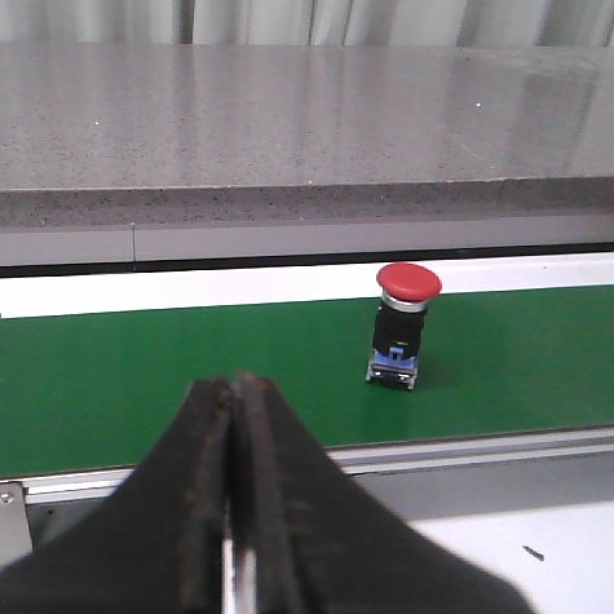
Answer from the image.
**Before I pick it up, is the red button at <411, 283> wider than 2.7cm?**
Yes

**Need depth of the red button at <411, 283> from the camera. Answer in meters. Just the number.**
0.377

